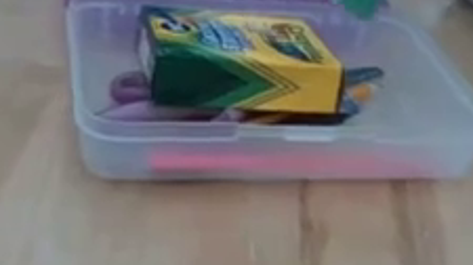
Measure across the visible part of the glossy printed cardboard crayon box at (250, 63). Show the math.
Physical size: about 10.1 cm
Edges: (149, 56), (346, 71)
Size in the image = sqrt((346 - 149)^2 + (71 - 56)^2) = 198 px
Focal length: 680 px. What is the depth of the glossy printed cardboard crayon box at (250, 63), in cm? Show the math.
Depth = focal length * physical size / size in the image = 680 * 10.1 / 198 = 34.7 cm
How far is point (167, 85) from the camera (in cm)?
34.2
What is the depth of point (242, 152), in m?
0.32
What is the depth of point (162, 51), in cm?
33.5
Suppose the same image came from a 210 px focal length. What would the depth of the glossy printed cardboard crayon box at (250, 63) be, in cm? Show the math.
Depth = focal length * physical size / size in the image = 210 * 10.1 / 198 = 10.7 cm
